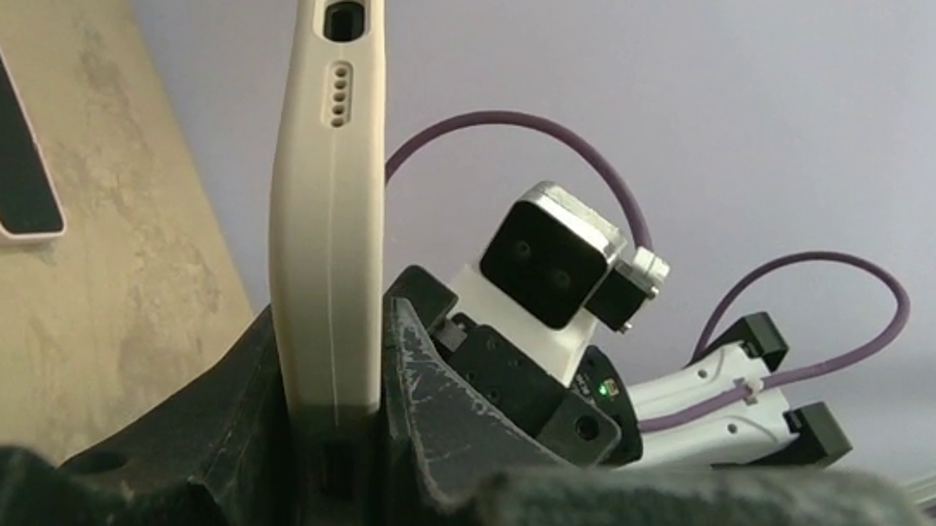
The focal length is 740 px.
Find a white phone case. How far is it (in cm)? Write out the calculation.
Location: (326, 199)
Opposite edges: (269, 254), (381, 256)
Apparent size = √((381 − 269)² + (256 − 254)²) = 112 px
Actual size ≈ 1.2 cm
Distance = focal length × actual size ÷ apparent size = 740 × 1.2 ÷ 112 = 7.9 cm
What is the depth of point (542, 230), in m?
0.276
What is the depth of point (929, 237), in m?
0.761
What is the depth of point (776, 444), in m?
0.425
